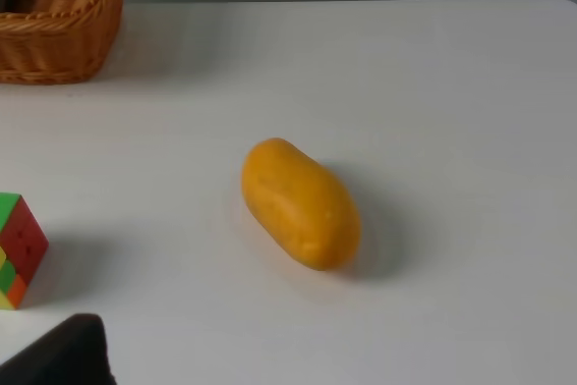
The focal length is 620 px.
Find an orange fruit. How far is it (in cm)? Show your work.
Position in the image: (299, 202)
Opposite edges: (271, 235), (333, 173)
Size in pixels = √((333 - 271)² + (235 - 173)²) = 88 px
Real size ≈ 6.1 cm
Depth = focal length × real size / size in pixels = 620 × 6.1 / 88 = 43.0 cm
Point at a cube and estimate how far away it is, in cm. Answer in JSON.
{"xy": [19, 249], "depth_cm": 40.9}
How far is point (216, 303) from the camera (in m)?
0.42
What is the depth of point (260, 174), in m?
0.44
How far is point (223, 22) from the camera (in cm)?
63.3
